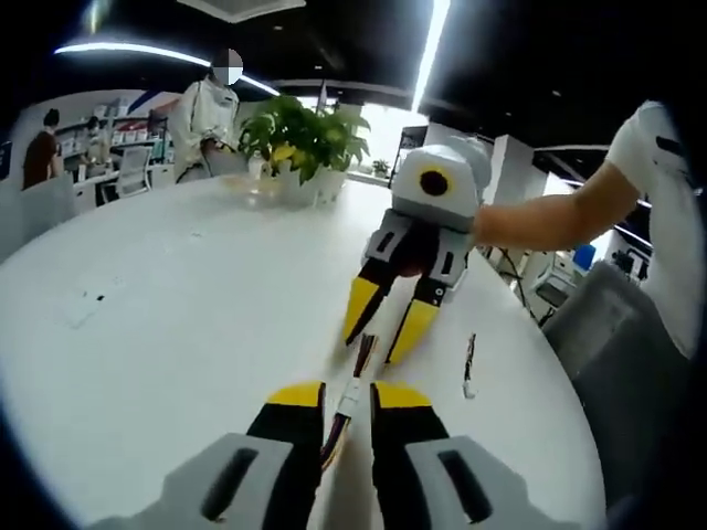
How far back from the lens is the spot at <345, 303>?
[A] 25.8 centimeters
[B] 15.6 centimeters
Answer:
A
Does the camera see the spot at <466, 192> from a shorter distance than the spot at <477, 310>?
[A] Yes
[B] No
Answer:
A
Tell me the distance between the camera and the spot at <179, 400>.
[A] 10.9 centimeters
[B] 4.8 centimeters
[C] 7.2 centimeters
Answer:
A
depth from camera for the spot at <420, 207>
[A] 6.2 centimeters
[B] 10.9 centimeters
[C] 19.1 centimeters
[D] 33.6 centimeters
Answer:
C
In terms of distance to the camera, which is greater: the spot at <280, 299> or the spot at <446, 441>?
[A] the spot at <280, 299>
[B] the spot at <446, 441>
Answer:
A
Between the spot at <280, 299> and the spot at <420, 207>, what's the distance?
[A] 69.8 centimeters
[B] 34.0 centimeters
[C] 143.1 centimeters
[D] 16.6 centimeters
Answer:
D
